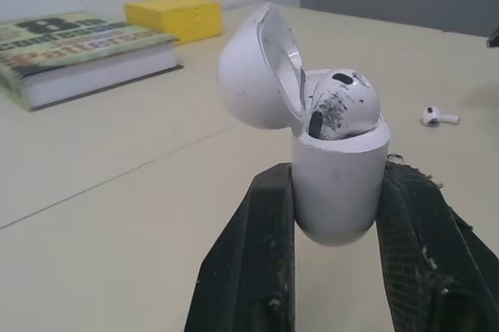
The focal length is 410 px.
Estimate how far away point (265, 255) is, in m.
0.06
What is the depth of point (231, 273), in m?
0.06
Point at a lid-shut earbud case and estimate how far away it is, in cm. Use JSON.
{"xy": [266, 87], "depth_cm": 6.9}
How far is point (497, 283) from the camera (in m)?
0.06
